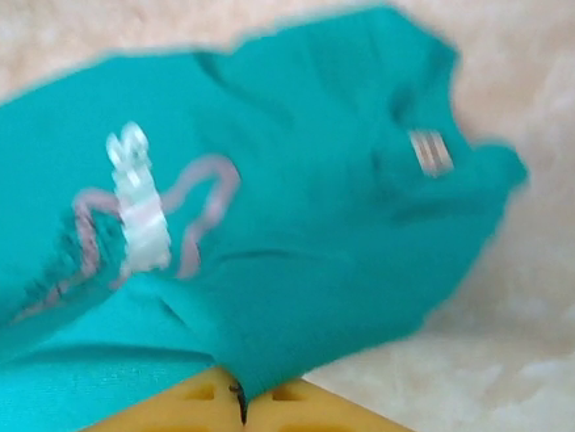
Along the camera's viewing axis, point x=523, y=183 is 29.3 cm out.
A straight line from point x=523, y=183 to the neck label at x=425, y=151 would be 5.4 cm long.
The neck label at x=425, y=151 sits 30.2 cm from the camera.
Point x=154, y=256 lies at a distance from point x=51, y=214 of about 9.5 cm.
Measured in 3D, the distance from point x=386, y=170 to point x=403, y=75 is 7.1 cm.
